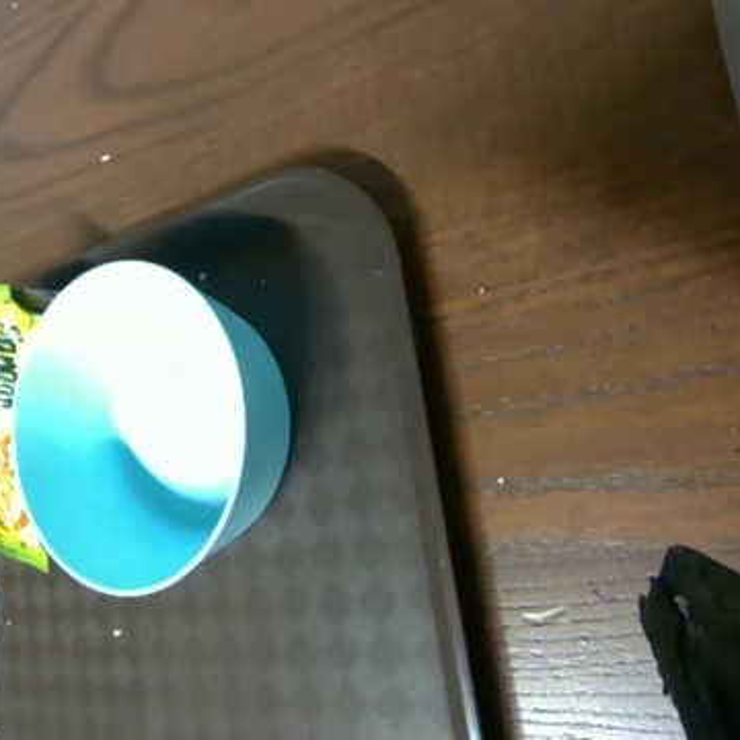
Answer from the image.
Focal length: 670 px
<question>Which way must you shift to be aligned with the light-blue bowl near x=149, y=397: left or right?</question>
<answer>Left</answer>
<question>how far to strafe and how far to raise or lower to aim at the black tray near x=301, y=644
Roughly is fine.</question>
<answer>Left: 0 cm, then down: 13 cm</answer>
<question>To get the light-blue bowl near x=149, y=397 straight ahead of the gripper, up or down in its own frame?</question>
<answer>Down</answer>
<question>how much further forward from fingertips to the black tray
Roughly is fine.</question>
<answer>Around 11 cm</answer>
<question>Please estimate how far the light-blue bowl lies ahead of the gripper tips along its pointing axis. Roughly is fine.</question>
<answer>Around 19 cm</answer>
